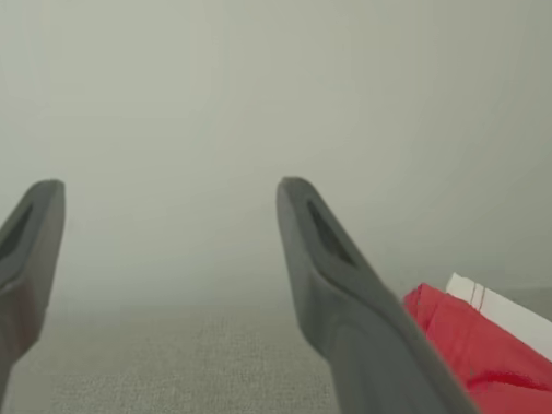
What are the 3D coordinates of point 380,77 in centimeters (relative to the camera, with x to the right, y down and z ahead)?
(8.0, -10.1, 42.4)

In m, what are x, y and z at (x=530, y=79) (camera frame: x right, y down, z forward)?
(0.191, -0.098, 0.431)

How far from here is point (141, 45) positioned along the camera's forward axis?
39.4 cm

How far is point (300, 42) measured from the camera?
40.3 cm

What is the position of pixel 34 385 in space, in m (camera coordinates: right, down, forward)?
(-0.139, 0.104, 0.307)

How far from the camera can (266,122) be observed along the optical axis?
44.3cm

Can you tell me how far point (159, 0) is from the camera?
375 mm

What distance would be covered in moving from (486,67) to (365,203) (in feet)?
0.488

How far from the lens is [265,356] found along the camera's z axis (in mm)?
346

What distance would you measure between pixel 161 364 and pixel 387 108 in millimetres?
259

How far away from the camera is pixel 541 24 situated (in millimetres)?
404

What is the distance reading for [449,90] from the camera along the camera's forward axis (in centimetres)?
43.4

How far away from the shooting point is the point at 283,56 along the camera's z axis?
1.342 feet

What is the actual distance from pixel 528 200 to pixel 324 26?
0.238 meters

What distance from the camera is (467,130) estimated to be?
45.6 cm
